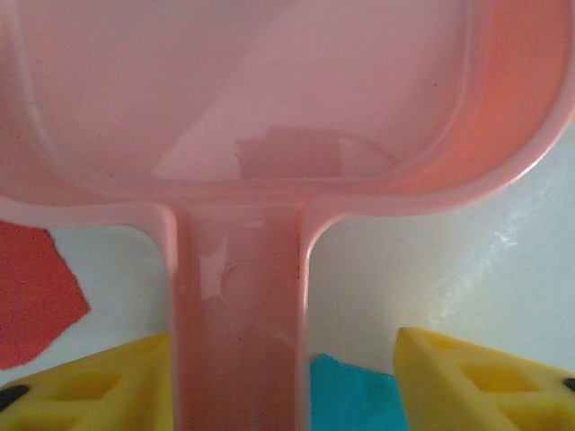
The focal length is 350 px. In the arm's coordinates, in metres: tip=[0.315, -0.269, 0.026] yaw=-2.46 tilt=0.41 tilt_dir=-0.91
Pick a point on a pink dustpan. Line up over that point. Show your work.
Pink dustpan: at (222, 127)
Going straight down, the gripper lands at: (293, 346)
Offset right in the picture ≈ -0.018 m
Offset up in the picture ≈ 0.059 m
Picture right, in the arm's axes = (cos(yaw), sin(yaw)) = (cos(-2.46), sin(-2.46)) = (-0.777, -0.630)
Picture up, in the arm's axes = (-sin(yaw), cos(yaw)) = (0.630, -0.777)
Move = offset right × picture right + offset up × picture up = -0.018 × (-0.777, -0.630) + 0.059 × (0.630, -0.777) = (0.051, -0.035) m
New position = tip + move = (0.315, -0.269) + (0.051, -0.035) = (0.366, -0.304) m
Distance to move = √(0.051² + (-0.035)²) = 0.062 m
Lined up before moving (within 0.02 m)? 0.062 ≥ 0.02, so no
